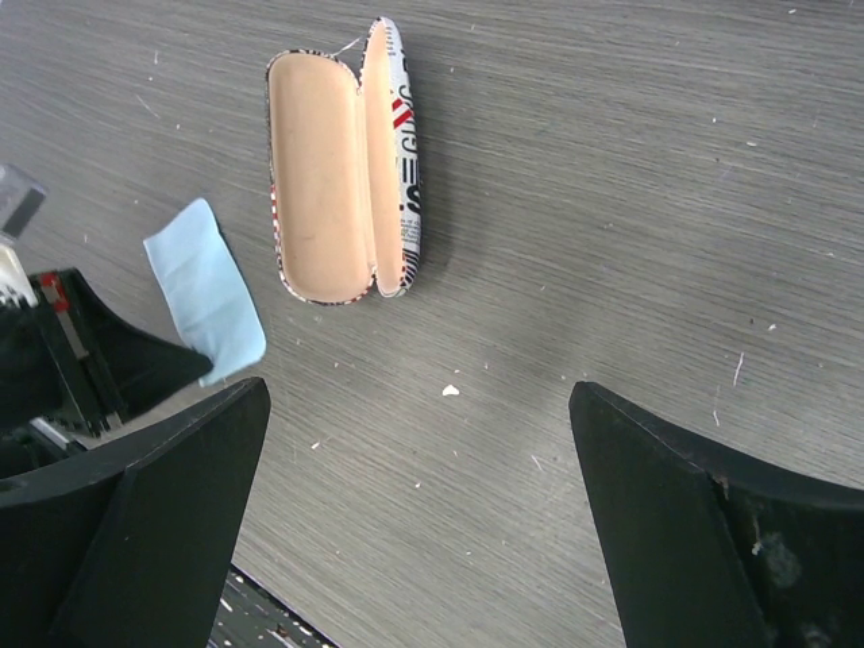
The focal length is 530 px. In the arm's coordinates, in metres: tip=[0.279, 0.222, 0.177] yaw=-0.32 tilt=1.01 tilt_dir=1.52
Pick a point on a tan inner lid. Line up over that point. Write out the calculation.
Tan inner lid: pixel (334, 141)
Where the gripper would land: (539, 383)
Error right in the picture ~ -0.119 m
Error up in the picture ~ 0.151 m
Picture right, in the arm's axes = (cos(yaw), sin(yaw)) = (cos(-0.32), sin(-0.32)) = (0.949, -0.315)
Picture up, in the arm's axes = (-sin(yaw), cos(yaw)) = (0.315, 0.949)
Move = error right * picture right + error up * picture up = -0.119 * (0.949, -0.315) + 0.151 * (0.315, 0.949) = (-0.065, 0.181) m
New position = tip + move = (0.279, 0.222) + (-0.065, 0.181) = (0.214, 0.403) m
Length of the move = sqrt((-0.065)**2 + 0.181**2) = 0.192 m
Lined up before moving (within 0.02 m)? 0.192 >= 0.02, so no
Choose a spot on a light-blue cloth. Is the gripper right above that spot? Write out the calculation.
Light-blue cloth: pixel (203, 284)
Where the gripper would land: (539, 383)
Error right in the picture ~ -0.255 m
Error up in the picture ~ 0.076 m
Picture right, in the arm's axes = (cos(yaw), sin(yaw)) = (cos(-0.32), sin(-0.32)) = (0.949, -0.315)
Picture up, in the arm's axes = (-sin(yaw), cos(yaw)) = (0.315, 0.949)
Move = error right * picture right + error up * picture up = -0.255 * (0.949, -0.315) + 0.076 * (0.315, 0.949) = (-0.218, 0.152) m
New position = tip + move = (0.279, 0.222) + (-0.218, 0.152) = (0.061, 0.374) m
Length of the move = sqrt((-0.218)**2 + 0.152**2) = 0.266 m
Lined up (within 0.02 m)? 0.266 >= 0.02, so no
